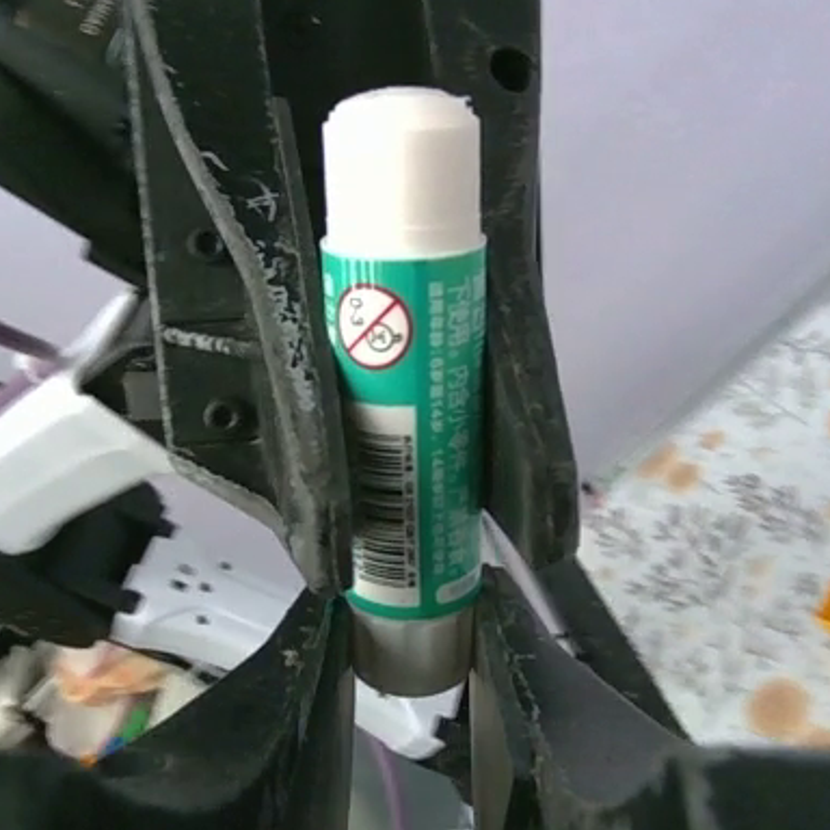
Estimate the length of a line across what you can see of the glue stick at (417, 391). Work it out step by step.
True span ≈ 1.6 cm
Edge pixels: (342, 391), (480, 391)
Span in pixels = 480 - 342 = 138 px
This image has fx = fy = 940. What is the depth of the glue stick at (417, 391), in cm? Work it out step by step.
Distance from the camera = focal length · true span / span in pixels = 940 · 1.6 / 138 = 10.9 cm
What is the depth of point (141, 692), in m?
1.074
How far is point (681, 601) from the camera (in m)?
0.668
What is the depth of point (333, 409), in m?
0.108
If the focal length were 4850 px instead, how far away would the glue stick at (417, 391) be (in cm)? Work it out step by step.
Distance from the camera = focal length · true span / span in pixels = 4850 · 1.6 / 138 = 56.2 cm
